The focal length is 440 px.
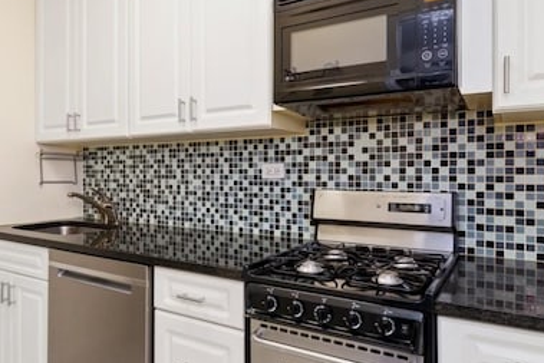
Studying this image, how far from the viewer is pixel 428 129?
1.77m

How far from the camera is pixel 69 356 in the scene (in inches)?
71.0

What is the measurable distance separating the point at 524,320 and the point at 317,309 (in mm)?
465

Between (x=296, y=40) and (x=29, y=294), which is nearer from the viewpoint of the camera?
(x=296, y=40)

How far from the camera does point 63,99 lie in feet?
7.63

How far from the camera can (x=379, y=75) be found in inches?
56.7

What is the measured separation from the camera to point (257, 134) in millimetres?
1983

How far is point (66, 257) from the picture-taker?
180 cm

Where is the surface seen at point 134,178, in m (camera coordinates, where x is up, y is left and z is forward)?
(0.02, 0.82, 2.51)

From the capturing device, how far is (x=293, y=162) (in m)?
2.04

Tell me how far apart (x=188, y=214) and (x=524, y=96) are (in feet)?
5.17

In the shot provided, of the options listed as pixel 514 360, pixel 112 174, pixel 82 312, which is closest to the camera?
pixel 514 360

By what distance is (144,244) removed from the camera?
5.87 ft

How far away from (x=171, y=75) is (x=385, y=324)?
1.38m

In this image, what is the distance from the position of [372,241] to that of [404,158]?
0.36m

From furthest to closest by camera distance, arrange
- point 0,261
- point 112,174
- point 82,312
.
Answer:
point 112,174, point 0,261, point 82,312

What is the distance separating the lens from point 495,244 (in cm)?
168

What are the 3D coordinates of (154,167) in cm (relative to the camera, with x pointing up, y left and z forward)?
(8, 68, 243)

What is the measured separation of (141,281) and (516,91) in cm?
135

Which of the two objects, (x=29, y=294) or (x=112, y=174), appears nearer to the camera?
(x=29, y=294)

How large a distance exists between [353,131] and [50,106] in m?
1.69

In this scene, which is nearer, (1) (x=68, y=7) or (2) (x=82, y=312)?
(2) (x=82, y=312)

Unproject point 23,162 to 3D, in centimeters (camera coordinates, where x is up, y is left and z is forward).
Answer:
(11, 144, 238)
